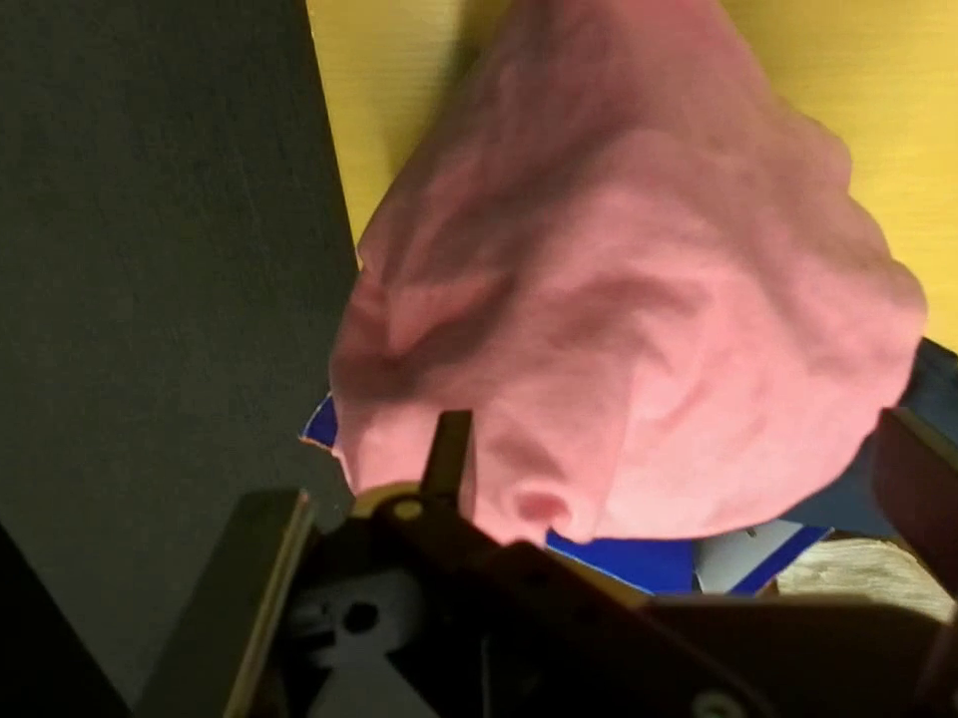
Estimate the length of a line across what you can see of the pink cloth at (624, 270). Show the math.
True size: about 19.4 cm
Edges: (364, 270), (906, 270)
Size in the image = 906 - 364 = 542 px
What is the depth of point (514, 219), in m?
0.223
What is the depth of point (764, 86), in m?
0.295
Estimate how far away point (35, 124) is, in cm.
126.5
